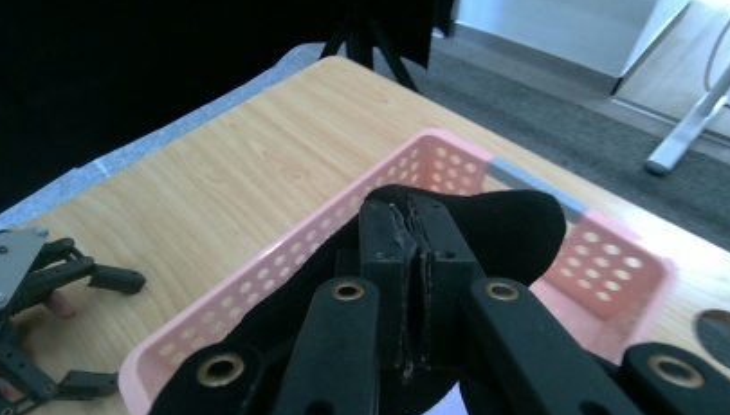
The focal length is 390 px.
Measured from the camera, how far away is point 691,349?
0.294 m

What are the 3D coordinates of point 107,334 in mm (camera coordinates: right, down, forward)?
(-217, 107, 328)

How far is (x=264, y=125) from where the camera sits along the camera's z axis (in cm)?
48.7

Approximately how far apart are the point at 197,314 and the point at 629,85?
67.99 inches

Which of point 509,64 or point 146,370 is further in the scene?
point 509,64

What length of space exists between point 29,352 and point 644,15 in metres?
1.668

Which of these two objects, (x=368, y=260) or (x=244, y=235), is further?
(x=244, y=235)

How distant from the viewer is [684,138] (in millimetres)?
1231

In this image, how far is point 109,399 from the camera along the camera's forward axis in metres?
0.296

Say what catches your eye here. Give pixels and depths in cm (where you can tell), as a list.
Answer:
- basket (282,267): 28.9 cm
- black sock (516,224)

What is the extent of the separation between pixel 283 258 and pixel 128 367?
0.112 meters

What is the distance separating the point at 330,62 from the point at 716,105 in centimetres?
139.0

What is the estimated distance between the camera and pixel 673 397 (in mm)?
48

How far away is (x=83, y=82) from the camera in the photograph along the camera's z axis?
24.36 inches

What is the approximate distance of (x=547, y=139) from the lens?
4.340 feet

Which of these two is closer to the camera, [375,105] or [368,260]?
[368,260]

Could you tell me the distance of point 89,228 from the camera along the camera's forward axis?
0.400 meters

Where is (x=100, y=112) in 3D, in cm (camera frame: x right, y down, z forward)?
(-44.7, -16.0, 65.6)
